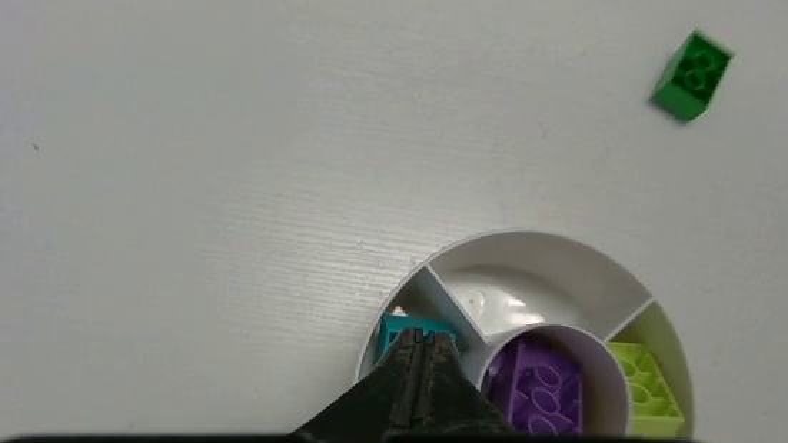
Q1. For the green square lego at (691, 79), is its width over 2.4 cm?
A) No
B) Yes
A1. B) Yes

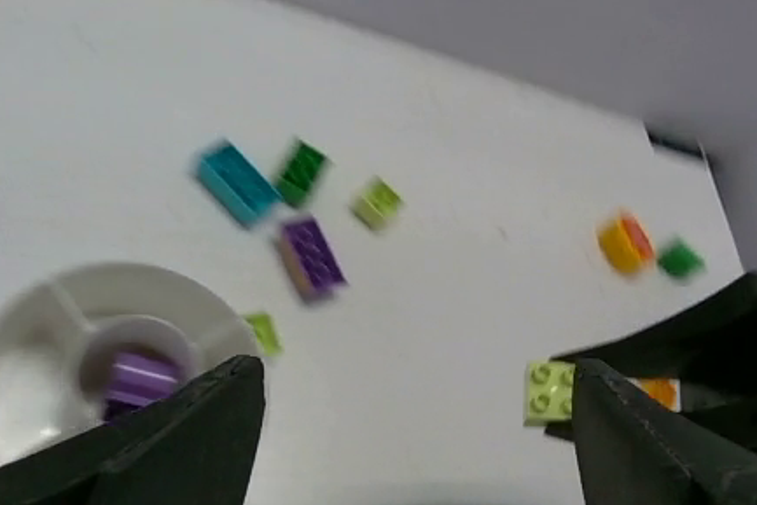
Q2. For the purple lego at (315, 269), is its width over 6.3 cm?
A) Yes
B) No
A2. B) No

